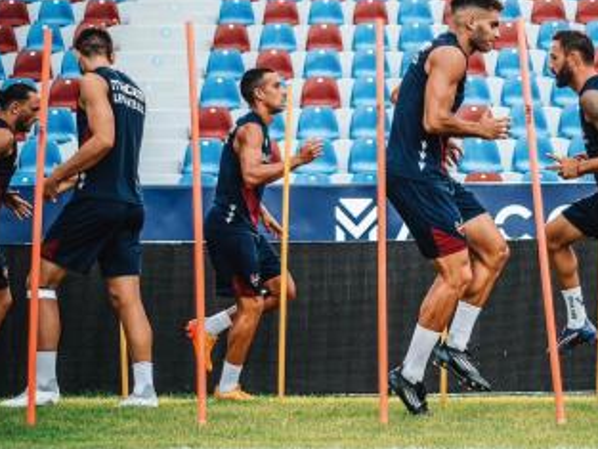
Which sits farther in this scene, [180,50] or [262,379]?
[180,50]

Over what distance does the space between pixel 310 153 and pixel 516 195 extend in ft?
17.9

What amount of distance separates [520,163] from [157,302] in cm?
651

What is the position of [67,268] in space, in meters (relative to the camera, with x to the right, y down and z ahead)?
(-1.42, 0.27, 9.17)

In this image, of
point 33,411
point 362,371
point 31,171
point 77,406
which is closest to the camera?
point 33,411

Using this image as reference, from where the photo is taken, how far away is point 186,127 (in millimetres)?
18445

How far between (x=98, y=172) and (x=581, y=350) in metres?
4.34

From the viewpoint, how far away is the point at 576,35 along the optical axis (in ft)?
28.7

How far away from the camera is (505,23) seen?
61.9ft

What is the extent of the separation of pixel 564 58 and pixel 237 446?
325cm

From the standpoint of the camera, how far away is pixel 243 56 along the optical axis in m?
19.2

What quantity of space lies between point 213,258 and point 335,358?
1.54 metres

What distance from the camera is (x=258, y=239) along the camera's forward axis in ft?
34.6

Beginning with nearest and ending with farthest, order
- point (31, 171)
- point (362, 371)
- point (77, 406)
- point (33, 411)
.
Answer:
1. point (33, 411)
2. point (77, 406)
3. point (362, 371)
4. point (31, 171)

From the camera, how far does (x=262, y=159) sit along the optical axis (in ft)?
34.2

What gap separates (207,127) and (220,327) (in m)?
6.81

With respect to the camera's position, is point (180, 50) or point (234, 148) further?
point (180, 50)

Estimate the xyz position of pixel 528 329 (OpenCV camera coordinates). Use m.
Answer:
(1.80, 0.83, 11.46)

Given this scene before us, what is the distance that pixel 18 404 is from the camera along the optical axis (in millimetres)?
9664

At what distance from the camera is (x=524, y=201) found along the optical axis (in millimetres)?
14506

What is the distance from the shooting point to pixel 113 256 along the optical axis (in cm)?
919

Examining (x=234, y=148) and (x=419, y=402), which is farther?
(x=234, y=148)

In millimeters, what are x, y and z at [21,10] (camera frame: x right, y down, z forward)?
(-3746, -2907, 20110)
